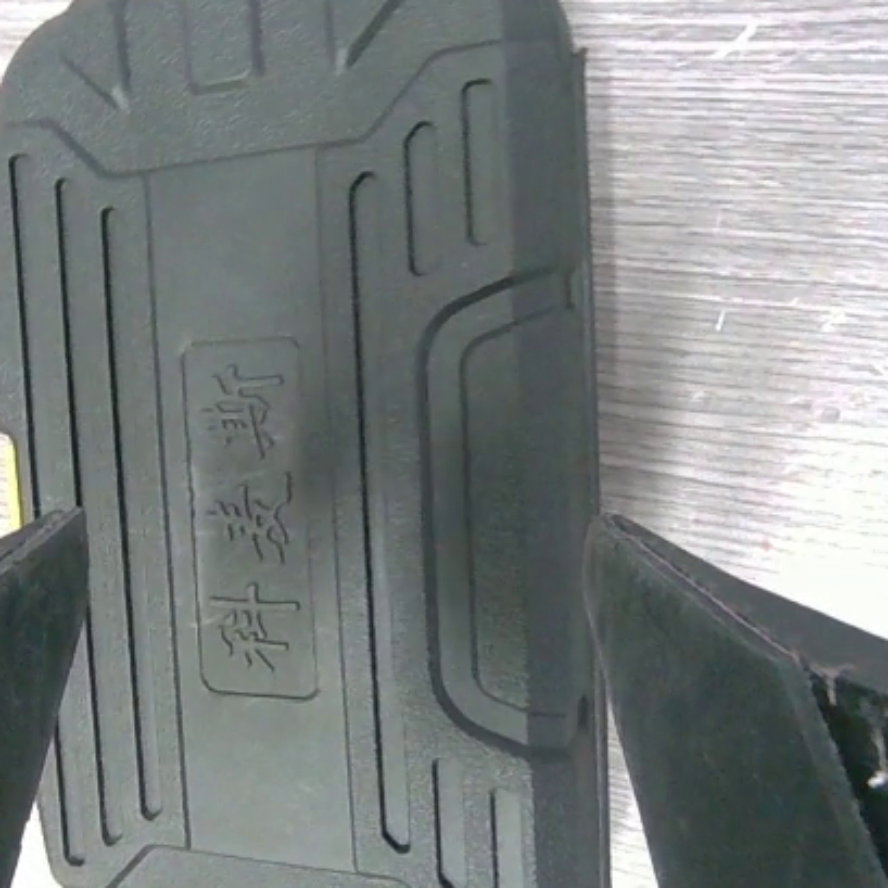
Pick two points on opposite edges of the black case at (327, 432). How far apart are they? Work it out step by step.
Actual size ≈ 13.5 cm
Edge pixels: (16, 444), (591, 423)
Size in the image = sqrt((591 - 16)^2 + (444 - 423)^2) = 575 px
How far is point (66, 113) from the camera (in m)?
0.198
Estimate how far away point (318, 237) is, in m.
0.177
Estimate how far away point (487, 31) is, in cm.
16.3
